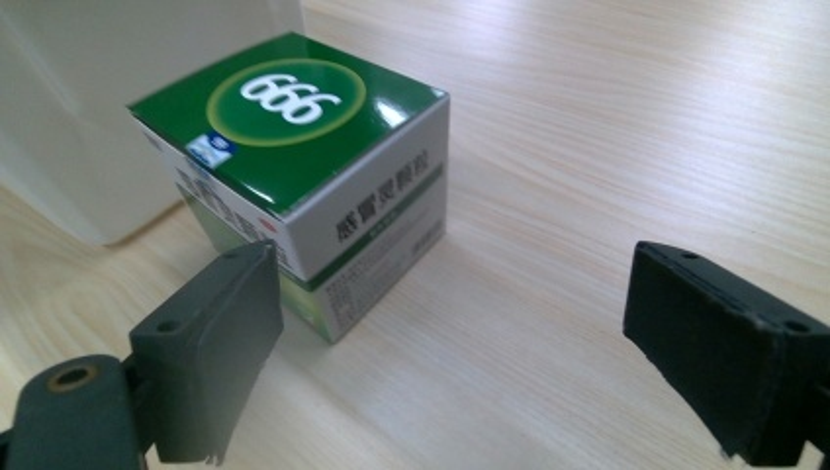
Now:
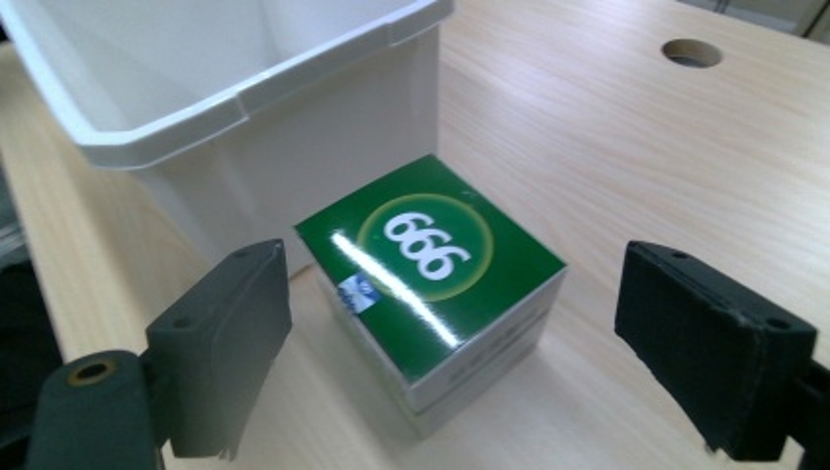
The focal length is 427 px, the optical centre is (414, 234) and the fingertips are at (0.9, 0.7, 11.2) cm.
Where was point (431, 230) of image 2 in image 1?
[295, 85]
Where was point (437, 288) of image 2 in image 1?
[305, 130]
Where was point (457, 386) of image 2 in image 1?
[352, 251]
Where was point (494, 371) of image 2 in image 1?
[398, 246]
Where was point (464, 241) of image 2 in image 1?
[333, 89]
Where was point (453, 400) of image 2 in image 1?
[354, 276]
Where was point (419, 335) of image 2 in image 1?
[288, 171]
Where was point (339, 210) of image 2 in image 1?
[184, 84]
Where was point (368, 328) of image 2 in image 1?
[227, 179]
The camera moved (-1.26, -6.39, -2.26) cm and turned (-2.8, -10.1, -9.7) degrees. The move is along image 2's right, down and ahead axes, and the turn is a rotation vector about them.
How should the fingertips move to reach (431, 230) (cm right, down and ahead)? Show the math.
Match in image 1: (295, 85)
Lens distortion: small
With the camera's turn undone = (295, 85) rotated by (2.8, 10.1, 9.7) degrees = (399, 54)
Shift in y = 54 - 230 = -176 px
Pixels from centre = 54 - 234 = -180 px
Depth = (focal length * move down - pixels from centre * move ahead) / shift = (427 * (-6.39) - (-180) * (-2.26)) / (-176) = (-2728.53 - 406.8) / (-176) = -3135.33 / (-176) = 17.8 cm
Right of the camera = (x - centre x) * depth / focal length = (431 - 414) * 17.8 / 427 = 0.7 cm
Down from the camera = (y - centre y) * depth / focal length = (230 - 234) * 17.8 / 427 = -0.2 cm
From the fingertips = (right, down, depth) - fingertips = (0.7, -0.2, 17.8) - (0.9, 0.7, 11.2) = (-0.2, -0.9, 6.6) cm
Between the fingers? no
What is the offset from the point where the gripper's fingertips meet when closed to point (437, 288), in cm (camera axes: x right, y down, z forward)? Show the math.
Match in image 1: (305, 130)
Lens distortion: small
With the camera's turn undone = (305, 130) rotated by (2.8, 10.1, 9.7) degrees = (402, 100)
Shift in y = 100 - 288 = -188 px
Pixels from centre = 100 - 234 = -134 px
Depth = (focal length * move down - pixels from centre * move ahead) / shift = (427 * (-6.39) - (-134) * (-2.26)) / (-188) = (-2728.53 - 302.84) / (-188) = -3031.37 / (-188) = 16.1 cm
Right of the camera = (x - centre x) * depth / focal length = (437 - 414) * 16.1 / 427 = 0.9 cm
Down from the camera = (y - centre y) * depth / focal length = (288 - 234) * 16.1 / 427 = 2.0 cm
From the fingertips = (right, down, depth) - fingertips = (0.9, 2.0, 16.1) - (0.9, 0.7, 11.2) = (0.0, 1.3, 4.9) cm
Between the fingers? no
